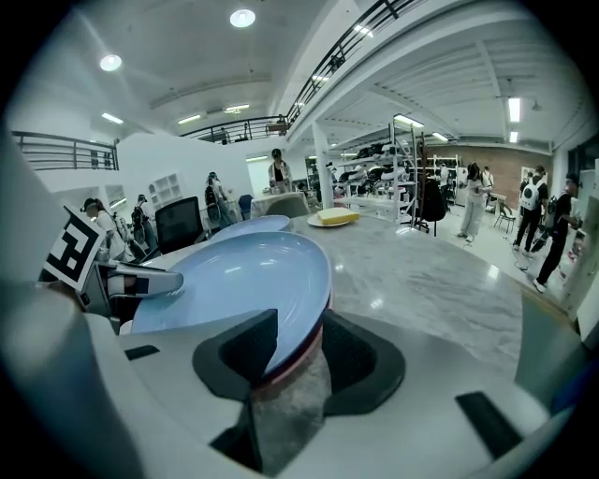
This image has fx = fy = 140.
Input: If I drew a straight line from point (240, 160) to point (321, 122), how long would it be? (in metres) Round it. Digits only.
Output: 2.4
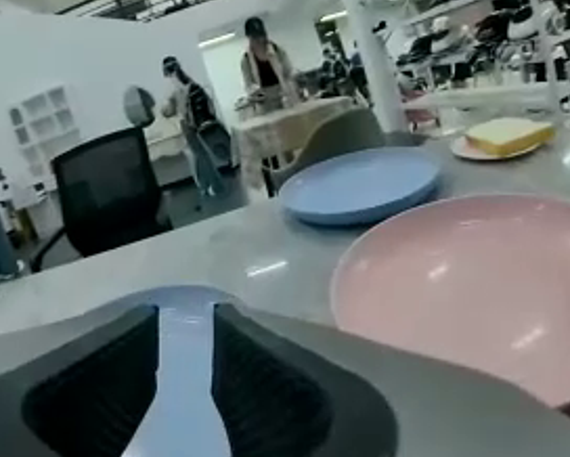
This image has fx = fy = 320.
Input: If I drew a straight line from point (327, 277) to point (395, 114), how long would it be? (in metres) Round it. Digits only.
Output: 3.6
